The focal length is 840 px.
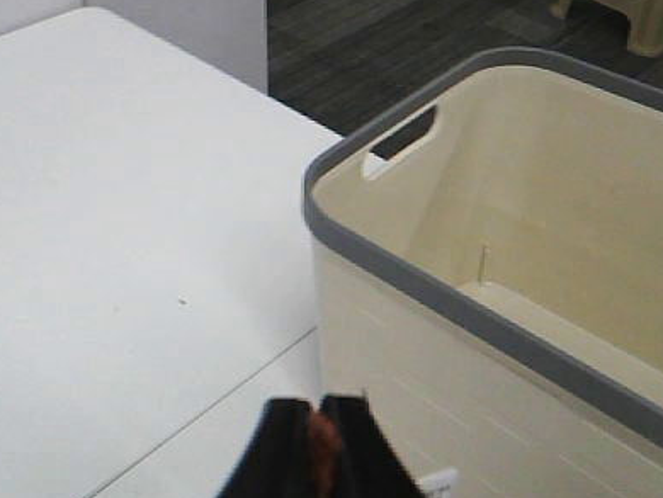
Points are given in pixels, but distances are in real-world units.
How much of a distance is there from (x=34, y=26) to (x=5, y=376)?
0.56 m

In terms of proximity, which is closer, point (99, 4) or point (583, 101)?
point (583, 101)

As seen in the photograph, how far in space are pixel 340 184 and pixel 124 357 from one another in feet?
0.80

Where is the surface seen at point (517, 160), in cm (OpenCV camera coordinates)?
(13.7, -6.5, 62.0)

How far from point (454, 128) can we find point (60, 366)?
1.106ft

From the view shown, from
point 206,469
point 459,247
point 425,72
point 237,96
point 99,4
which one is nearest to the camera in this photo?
point 206,469

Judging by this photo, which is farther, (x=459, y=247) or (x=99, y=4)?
(x=99, y=4)

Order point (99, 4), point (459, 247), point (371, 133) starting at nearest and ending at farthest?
point (371, 133) → point (459, 247) → point (99, 4)

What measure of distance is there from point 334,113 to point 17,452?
165.0 cm

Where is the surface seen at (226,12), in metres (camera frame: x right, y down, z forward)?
(-0.168, -0.380, 1.342)

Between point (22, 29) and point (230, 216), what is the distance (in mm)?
450

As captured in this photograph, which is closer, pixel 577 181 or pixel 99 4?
pixel 577 181

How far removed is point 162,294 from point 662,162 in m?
0.39

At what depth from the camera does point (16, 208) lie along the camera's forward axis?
76.0cm

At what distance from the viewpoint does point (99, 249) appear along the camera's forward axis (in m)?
0.72

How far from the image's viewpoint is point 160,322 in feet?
2.17

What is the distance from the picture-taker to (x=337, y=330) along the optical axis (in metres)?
0.49

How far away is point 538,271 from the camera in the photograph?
661mm

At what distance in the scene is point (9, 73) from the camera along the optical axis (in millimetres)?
935

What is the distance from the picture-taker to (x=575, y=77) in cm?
57.0

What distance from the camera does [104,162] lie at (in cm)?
81.5

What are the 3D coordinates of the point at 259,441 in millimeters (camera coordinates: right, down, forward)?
(-9, 23, 101)

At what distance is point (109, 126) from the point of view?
863 mm
